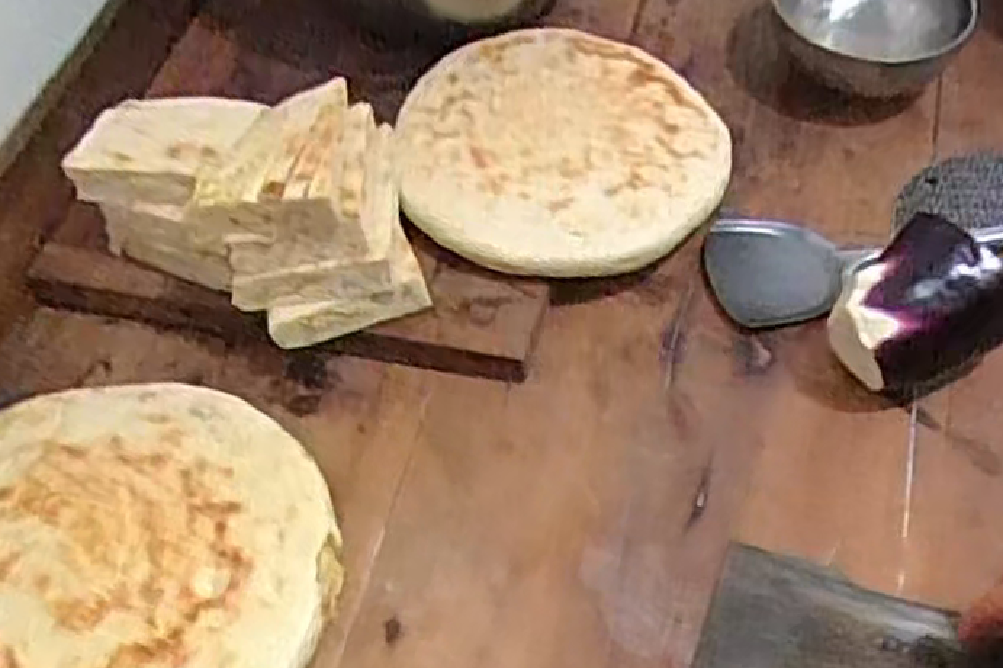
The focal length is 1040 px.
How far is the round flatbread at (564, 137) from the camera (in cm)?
70.5
